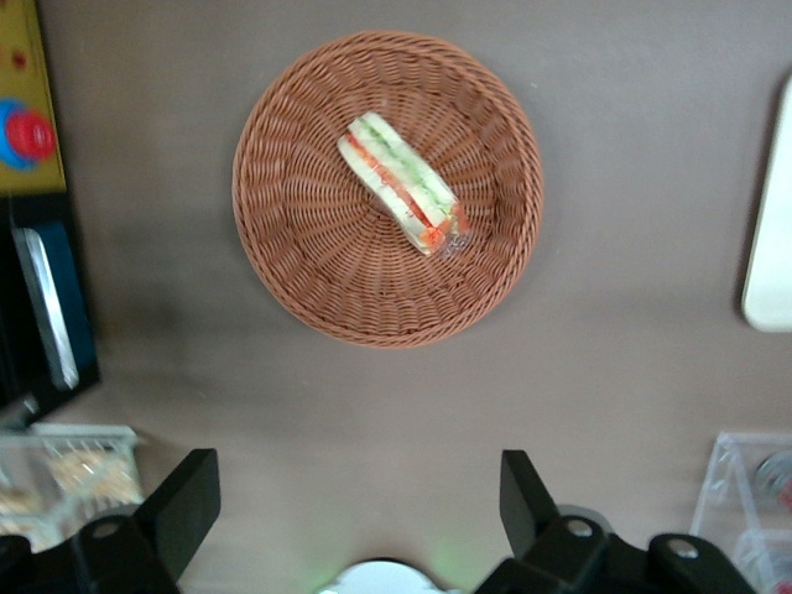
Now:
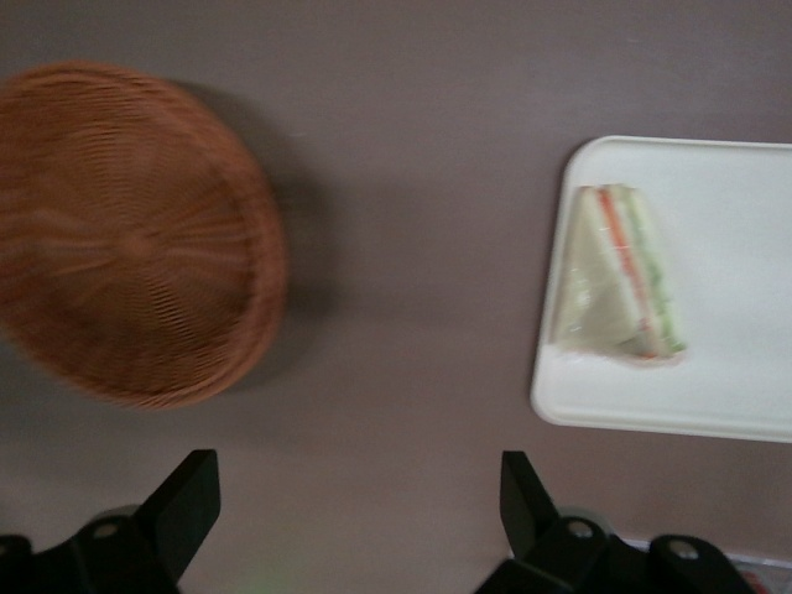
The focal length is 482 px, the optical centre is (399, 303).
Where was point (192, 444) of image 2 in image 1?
[412, 386]
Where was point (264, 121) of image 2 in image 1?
[506, 74]
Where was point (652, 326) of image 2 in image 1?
out of view
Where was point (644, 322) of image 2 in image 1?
out of view
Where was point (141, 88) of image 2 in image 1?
[428, 46]
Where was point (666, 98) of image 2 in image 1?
out of view
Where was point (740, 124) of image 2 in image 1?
out of view
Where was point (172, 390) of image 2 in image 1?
[424, 325]
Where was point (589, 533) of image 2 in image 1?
on the gripper
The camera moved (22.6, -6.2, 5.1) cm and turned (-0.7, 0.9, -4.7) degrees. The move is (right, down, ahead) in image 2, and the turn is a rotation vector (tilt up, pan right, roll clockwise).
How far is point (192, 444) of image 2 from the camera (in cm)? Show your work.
Match in image 1: (412, 386)
Lens distortion: small
Without the rotation = (412, 386) rotated by (0.7, -0.9, 4.7) degrees = (398, 380)
Disparity in x = 398 - 192 = 206 px
Pixels from centre = 398 - 399 = -1 px
Depth = (focal length · move right - pixels from centre · move ahead) / disparity = (482 · 22.6 - (-1) · 5.1) / 206 = (10893.2 - (-5.1)) / 206 = 10898.3 / 206 = 52.9 cm
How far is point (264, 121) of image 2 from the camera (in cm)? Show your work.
Match in image 1: (506, 74)
Lens distortion: small
Without the rotation = (506, 74) rotated by (0.7, -0.9, 4.7) degrees = (517, 77)
Disparity in x = 517 - 264 = 253 px
Pixels from centre = 517 - 399 = 118 px
Depth = (focal length · move right - pixels from centre · move ahead) / disparity = (482 · 22.6 - 118 · 5.1) / 253 = (10893.2 - 601.8) / 253 = 10291.4 / 253 = 40.7 cm
